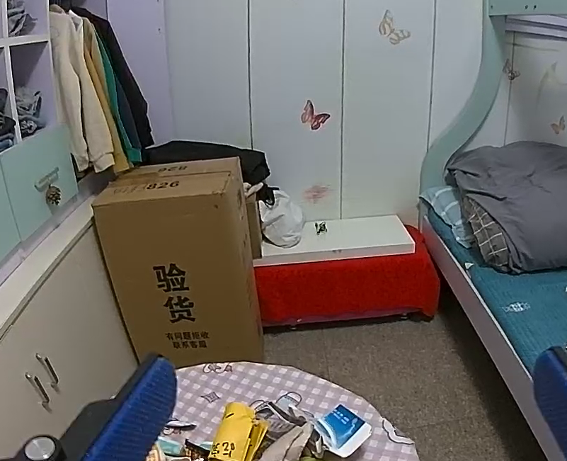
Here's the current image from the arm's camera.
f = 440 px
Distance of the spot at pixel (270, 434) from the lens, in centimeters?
56.3 cm, roughly.
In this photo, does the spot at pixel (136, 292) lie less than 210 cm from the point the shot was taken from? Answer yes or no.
yes
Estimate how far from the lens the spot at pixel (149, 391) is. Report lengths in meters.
The depth is 0.103 m.
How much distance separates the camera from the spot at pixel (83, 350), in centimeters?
That's 115.0 cm.
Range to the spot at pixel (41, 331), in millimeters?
Looks like 947 mm.
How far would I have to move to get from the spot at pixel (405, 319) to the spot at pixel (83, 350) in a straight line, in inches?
Around 54.8 in.
